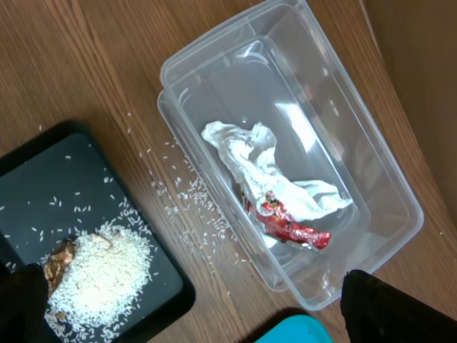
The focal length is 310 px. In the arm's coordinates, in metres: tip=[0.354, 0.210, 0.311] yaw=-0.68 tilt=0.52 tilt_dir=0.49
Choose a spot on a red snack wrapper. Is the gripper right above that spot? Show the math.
Red snack wrapper: at (283, 228)
Where the gripper would land: (143, 202)
Error right in the image ≈ 0.178 m
Error up in the image ≈ -0.032 m
Image right, in the arm's axes = (cos(yaw), sin(yaw)) = (cos(-0.68), sin(-0.68)) = (0.778, -0.629)
Image up, in the arm's axes = (-sin(yaw), cos(yaw)) = (0.629, 0.778)
Move = error right × image right + error up × image up = 0.178 × (0.778, -0.629) + (-0.032) × (0.629, 0.778) = (0.118, -0.137) m
New position = tip + move = (0.354, 0.210) + (0.118, -0.137) = (0.472, 0.073) m
Length of the move = √(0.118² + (-0.137)²) = 0.181 m
Lined up (within 0.02 m)? 0.181 ≥ 0.02, so no
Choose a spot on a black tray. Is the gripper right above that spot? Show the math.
Black tray: at (56, 167)
Where the gripper would land: (143, 202)
Error right in the image ≈ -0.106 m
Error up in the image ≈ 0.044 m
Image right, in the arm's axes = (cos(yaw), sin(yaw)) = (cos(-0.68), sin(-0.68)) = (0.778, -0.629)
Image up, in the arm's axes = (-sin(yaw), cos(yaw)) = (0.629, 0.778)
Move = error right × image right + error up × image up = -0.106 × (0.778, -0.629) + 0.044 × (0.629, 0.778) = (-0.055, 0.101) m
New position = tip + move = (0.354, 0.210) + (-0.055, 0.101) = (0.299, 0.311) m
Length of the move = √((-0.055)² + 0.101²) = 0.115 m
Lined up (within 0.02 m)? 0.115 ≥ 0.02, so no
